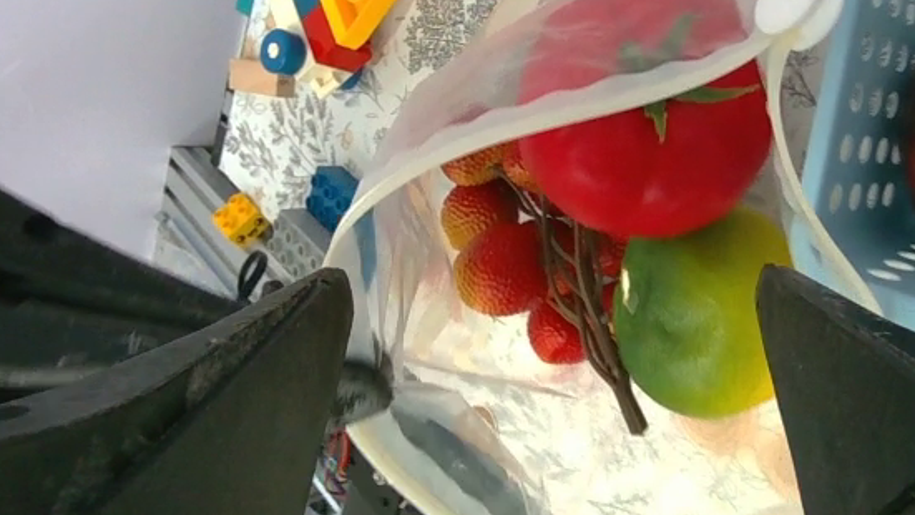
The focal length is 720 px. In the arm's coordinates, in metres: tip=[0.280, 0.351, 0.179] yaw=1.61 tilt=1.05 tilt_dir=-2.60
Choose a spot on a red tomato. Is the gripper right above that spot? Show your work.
Red tomato: at (645, 178)
Where the gripper would land: (768, 249)
Error right in the picture ≈ -0.010 m
Error up in the picture ≈ 0.022 m
Picture right, in the arm's axes = (cos(yaw), sin(yaw)) = (cos(1.61), sin(1.61)) = (-0.039, 0.999)
Picture up, in the arm's axes = (-sin(yaw), cos(yaw)) = (-0.999, -0.039)
Move = error right × picture right + error up × picture up = -0.010 × (-0.039, 0.999) + 0.022 × (-0.999, -0.039) = (-0.022, -0.011) m
New position = tip + move = (0.280, 0.351) + (-0.022, -0.011) = (0.258, 0.340) m
Length of the move = √((-0.022)² + (-0.011)²) = 0.025 m
Lined up (within 0.02 m)? 0.025 ≥ 0.02, so no
